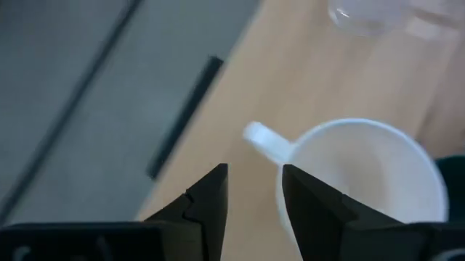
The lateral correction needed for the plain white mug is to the right.
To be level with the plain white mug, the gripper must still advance 0.053 m.
